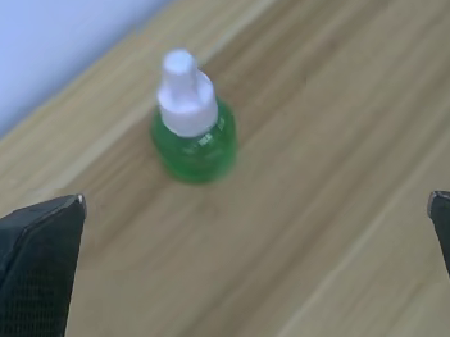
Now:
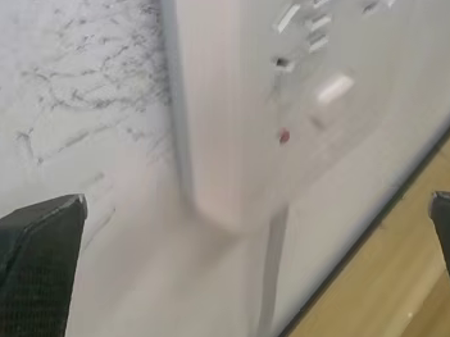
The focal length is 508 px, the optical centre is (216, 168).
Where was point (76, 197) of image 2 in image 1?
on the gripper
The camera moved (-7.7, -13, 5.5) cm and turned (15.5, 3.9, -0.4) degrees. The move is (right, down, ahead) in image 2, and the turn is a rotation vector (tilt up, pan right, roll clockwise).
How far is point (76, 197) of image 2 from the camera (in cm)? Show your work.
Match in image 1: it moves with the camera, so can't triangulate
Depth ≈ 9.4 cm
